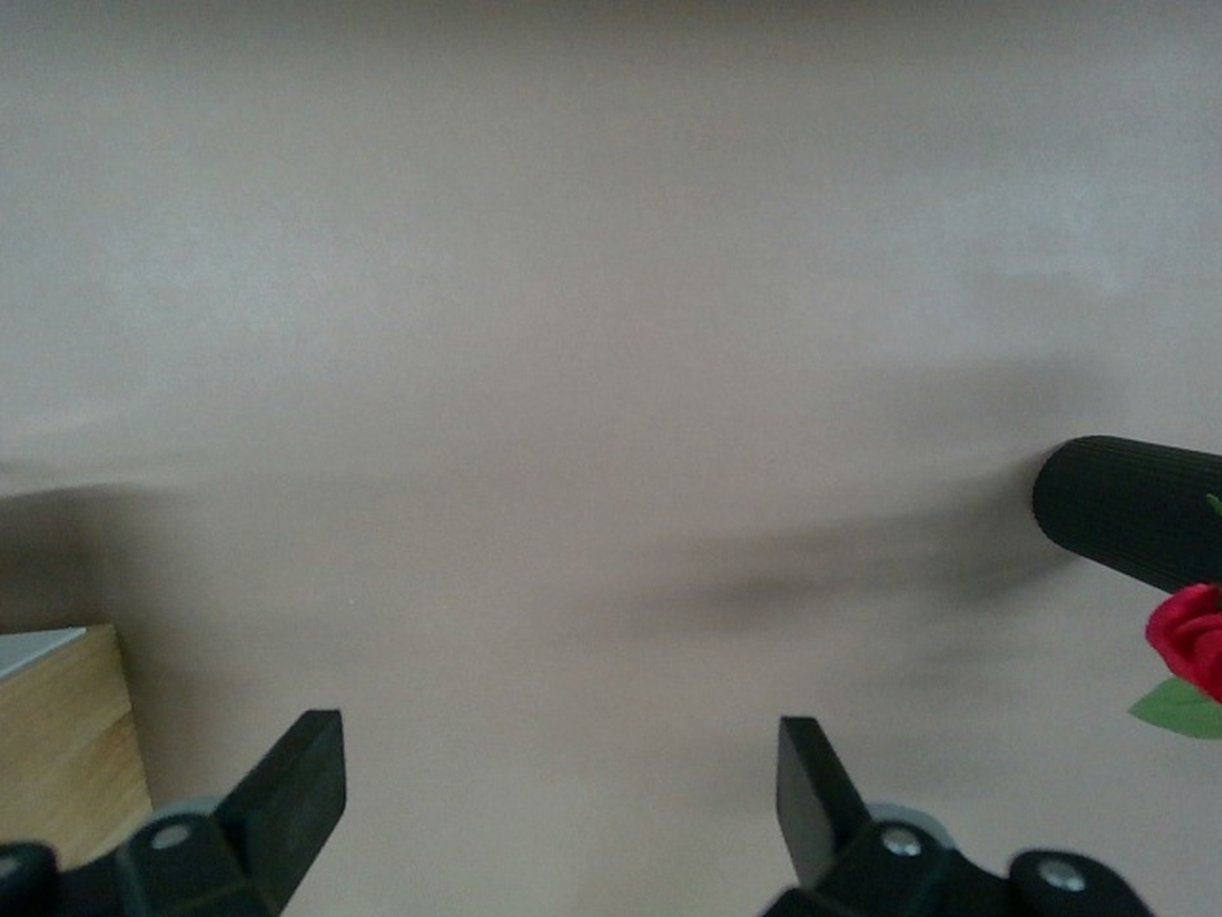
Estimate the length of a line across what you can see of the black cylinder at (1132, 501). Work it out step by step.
Physical size ≈ 9.3 cm
Opposite edges: (1121, 571), (1142, 443)
Size in the image = √((1142 − 1121)² + (571 − 443)²) = 130 px
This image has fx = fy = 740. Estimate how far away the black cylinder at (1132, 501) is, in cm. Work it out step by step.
Depth = focal length × physical size / size in the image = 740 × 9.3 / 130 = 52.9 cm
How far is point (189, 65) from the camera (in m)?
0.538
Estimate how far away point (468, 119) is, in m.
0.547
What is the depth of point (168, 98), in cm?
54.1
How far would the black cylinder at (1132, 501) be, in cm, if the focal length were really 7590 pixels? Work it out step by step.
Depth = focal length × physical size / size in the image = 7590 × 9.3 / 130 = 543.0 cm
